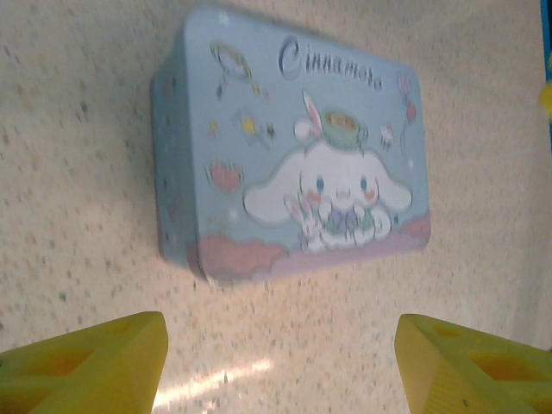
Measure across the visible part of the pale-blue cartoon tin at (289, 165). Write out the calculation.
Actual size ~ 12.9 cm
Edge pixels: (280, 25), (297, 272)
Size in pixels = sqrt((297 - 280)**2 + (272 - 25)**2) = 248 px
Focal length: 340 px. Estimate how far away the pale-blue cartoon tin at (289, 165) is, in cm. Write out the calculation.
Distance = focal length * actual size / size in pixels = 340 * 12.9 / 248 = 17.7 cm
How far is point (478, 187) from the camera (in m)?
0.430
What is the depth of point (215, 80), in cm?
15.2
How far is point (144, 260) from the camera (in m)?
0.202
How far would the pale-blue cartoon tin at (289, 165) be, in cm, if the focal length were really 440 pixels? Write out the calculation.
Distance = focal length * actual size / size in pixels = 440 * 12.9 / 248 = 22.9 cm
